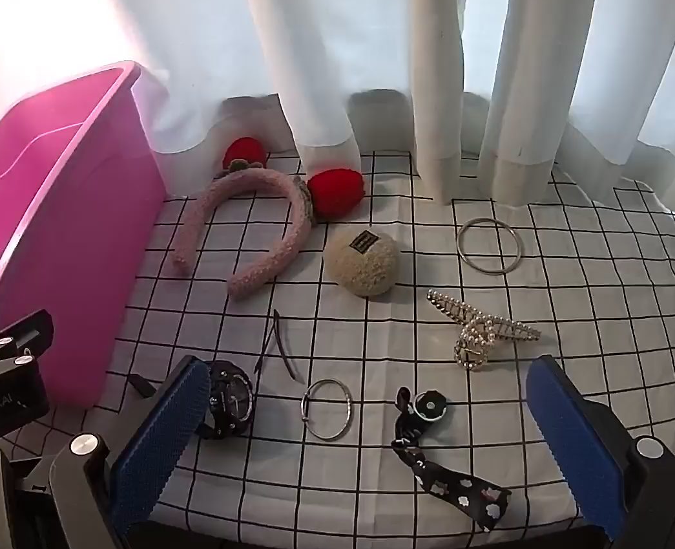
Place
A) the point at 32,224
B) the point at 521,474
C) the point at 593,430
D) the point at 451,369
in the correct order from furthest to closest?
the point at 451,369, the point at 521,474, the point at 32,224, the point at 593,430

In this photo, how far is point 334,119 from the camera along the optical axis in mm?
385

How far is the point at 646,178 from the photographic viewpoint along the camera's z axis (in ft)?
1.376

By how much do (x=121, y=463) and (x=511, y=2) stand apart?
37.9cm

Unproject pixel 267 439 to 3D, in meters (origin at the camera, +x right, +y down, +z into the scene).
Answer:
(-0.062, 0.140, 0.317)

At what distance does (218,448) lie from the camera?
1.032 ft

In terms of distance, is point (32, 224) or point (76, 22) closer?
point (32, 224)

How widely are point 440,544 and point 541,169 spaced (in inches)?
15.16

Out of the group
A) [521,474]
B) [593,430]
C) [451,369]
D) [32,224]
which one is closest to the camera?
[593,430]

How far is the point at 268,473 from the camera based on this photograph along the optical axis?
300 mm

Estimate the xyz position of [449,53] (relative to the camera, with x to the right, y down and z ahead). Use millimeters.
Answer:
(91, -185, 288)

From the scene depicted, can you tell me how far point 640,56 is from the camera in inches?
10.43

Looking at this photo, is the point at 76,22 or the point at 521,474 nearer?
the point at 521,474

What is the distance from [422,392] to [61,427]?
1.227ft

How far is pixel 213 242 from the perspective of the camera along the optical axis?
43.9cm

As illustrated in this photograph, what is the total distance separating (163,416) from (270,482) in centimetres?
25.1

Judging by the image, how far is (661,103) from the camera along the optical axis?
1.117ft

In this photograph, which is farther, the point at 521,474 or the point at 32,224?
the point at 521,474

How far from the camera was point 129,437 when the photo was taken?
0.246 ft

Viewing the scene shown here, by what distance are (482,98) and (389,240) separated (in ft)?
0.713

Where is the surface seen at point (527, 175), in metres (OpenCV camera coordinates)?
(0.207, -0.108, 0.392)

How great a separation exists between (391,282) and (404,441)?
0.144 m

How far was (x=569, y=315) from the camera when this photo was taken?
348 millimetres
